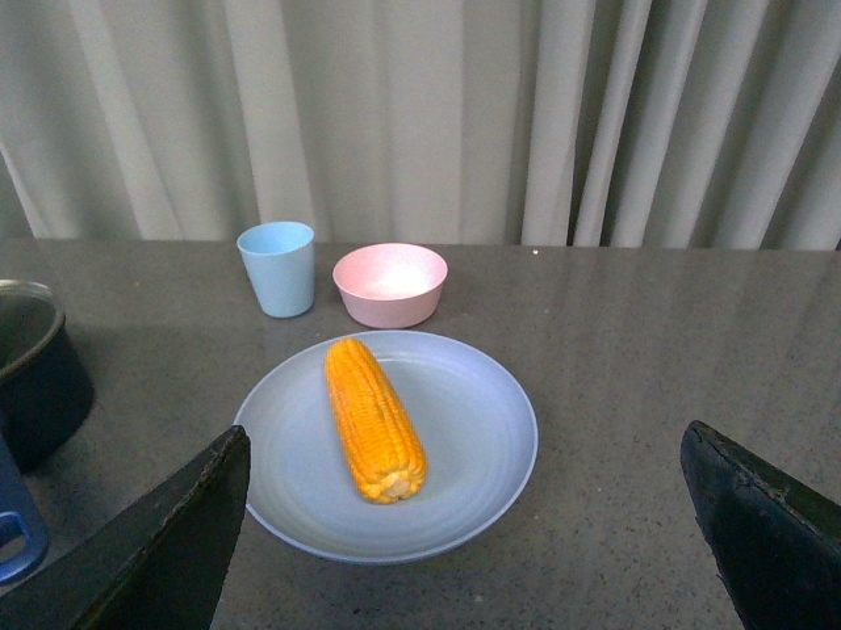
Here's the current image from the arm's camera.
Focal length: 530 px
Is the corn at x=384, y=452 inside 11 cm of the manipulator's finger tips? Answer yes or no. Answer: No.
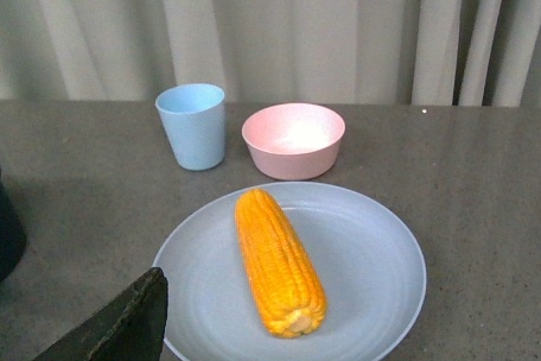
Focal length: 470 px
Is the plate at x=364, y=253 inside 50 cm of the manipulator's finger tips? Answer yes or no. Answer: Yes.
